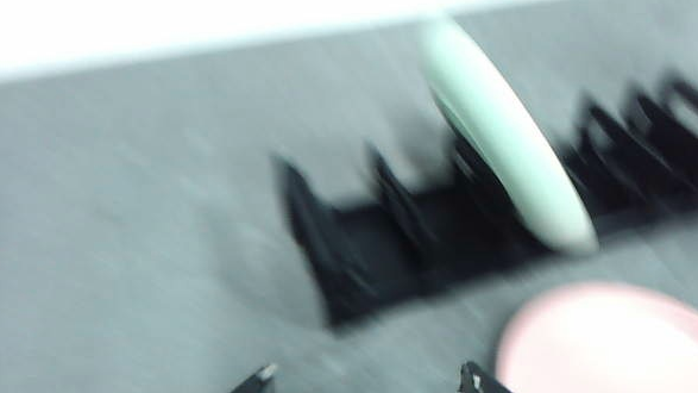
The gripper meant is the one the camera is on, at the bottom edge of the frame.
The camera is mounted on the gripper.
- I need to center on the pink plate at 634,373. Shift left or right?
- Right
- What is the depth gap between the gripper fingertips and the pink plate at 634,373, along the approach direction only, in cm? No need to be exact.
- 23 centimetres
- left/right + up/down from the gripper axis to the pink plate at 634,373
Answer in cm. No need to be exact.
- 19 centimetres to the right, 15 centimetres down
